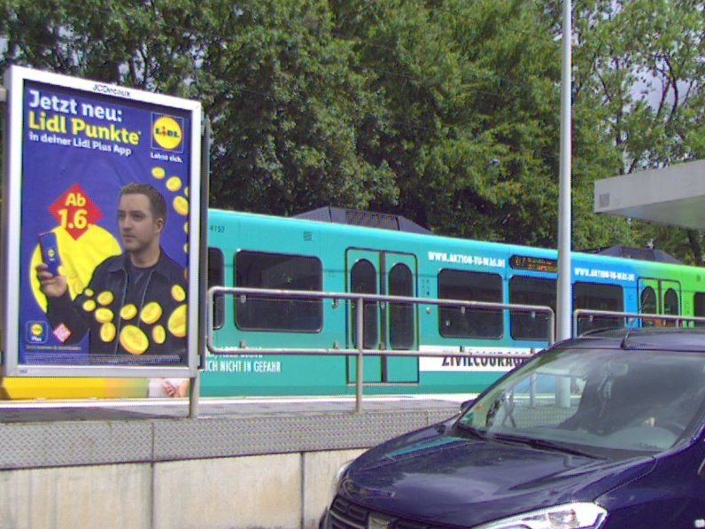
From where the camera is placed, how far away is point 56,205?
18.3ft

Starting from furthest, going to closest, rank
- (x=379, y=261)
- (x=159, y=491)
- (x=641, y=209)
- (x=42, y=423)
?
(x=379, y=261)
(x=641, y=209)
(x=159, y=491)
(x=42, y=423)

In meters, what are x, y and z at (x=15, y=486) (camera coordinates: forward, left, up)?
(5.16, 2.06, -1.30)

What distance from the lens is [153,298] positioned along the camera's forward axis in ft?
19.4

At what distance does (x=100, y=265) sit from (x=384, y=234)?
8.77 m

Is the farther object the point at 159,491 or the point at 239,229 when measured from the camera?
the point at 239,229

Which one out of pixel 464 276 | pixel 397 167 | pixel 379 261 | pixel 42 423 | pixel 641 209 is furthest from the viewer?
pixel 397 167

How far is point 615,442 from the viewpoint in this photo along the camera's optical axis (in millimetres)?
4196

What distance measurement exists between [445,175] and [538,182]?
296 cm

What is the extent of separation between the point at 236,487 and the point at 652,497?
3.13m

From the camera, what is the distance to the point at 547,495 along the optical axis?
3888 millimetres

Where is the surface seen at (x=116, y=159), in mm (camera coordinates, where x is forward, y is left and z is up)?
(5814, 1573, 669)

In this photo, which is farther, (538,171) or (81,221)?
(538,171)

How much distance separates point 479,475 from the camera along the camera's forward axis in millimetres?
4186

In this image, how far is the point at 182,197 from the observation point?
612cm

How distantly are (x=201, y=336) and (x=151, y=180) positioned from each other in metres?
1.09

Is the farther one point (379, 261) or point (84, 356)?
point (379, 261)

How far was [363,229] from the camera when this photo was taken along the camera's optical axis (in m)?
13.9

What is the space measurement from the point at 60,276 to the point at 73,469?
1.18 meters

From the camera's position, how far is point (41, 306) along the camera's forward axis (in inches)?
214

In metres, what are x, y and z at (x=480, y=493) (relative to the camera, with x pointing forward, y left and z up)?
(4.16, -0.62, -1.06)

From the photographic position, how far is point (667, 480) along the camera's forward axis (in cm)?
380

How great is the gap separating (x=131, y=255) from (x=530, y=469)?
309 cm
